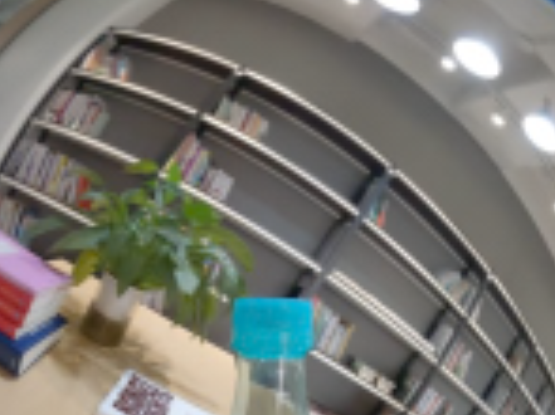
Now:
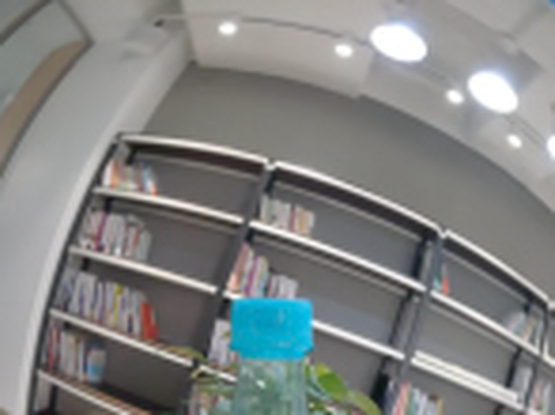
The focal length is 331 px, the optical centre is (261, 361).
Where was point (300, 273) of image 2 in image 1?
[239, 172]
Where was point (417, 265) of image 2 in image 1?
[359, 195]
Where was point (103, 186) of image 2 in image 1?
[80, 69]
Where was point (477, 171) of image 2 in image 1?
[452, 137]
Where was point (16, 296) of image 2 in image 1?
out of view
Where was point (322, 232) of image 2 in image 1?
[272, 140]
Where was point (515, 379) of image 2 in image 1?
[435, 333]
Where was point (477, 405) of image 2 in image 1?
[390, 346]
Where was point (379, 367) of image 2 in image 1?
[295, 279]
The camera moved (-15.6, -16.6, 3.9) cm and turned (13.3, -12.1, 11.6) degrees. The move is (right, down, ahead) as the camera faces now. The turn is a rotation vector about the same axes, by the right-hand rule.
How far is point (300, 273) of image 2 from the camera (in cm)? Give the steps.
In image 1: (239, 172)
Lens distortion: too large to triangulate
Depth by eye ≈ 200.1 cm
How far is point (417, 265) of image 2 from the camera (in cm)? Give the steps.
In image 1: (359, 195)
Lens distortion: too large to triangulate
Depth by eye ≈ 194.0 cm
